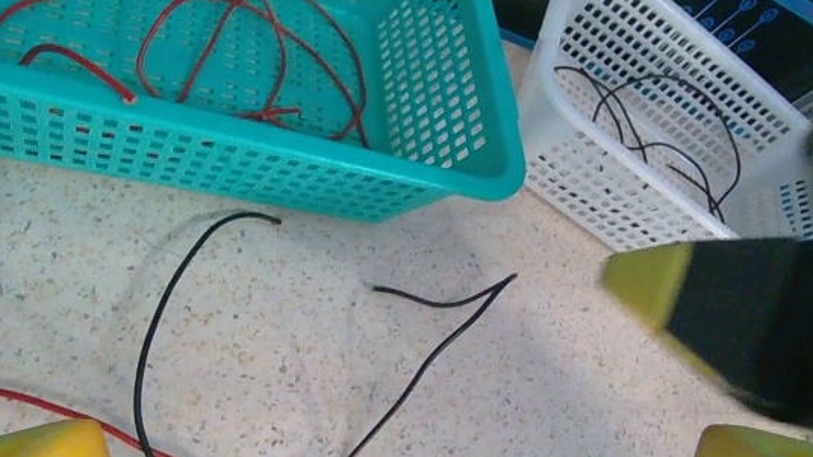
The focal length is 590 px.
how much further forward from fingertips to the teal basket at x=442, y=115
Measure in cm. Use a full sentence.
Along where the gripper points, the separation between its tips and the teal basket at x=442, y=115 is 31.2 cm.

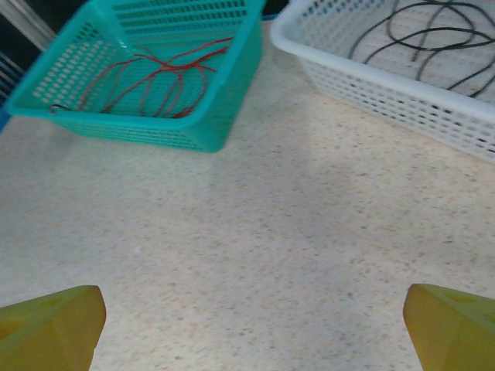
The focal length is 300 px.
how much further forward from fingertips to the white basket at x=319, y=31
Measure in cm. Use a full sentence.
Along where the gripper points, the separation between its tips and the white basket at x=319, y=31 is 34.3 cm.

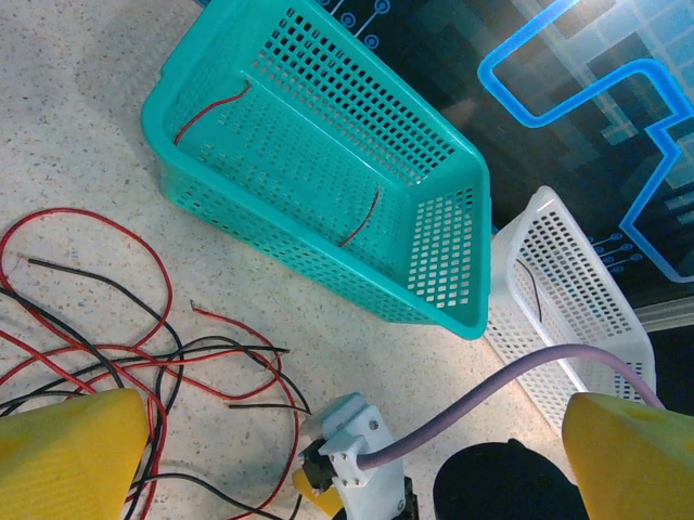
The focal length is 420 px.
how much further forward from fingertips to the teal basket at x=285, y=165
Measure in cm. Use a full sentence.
Along where the gripper points, the separation between its tips and the teal basket at x=285, y=165 is 38.9 cm.

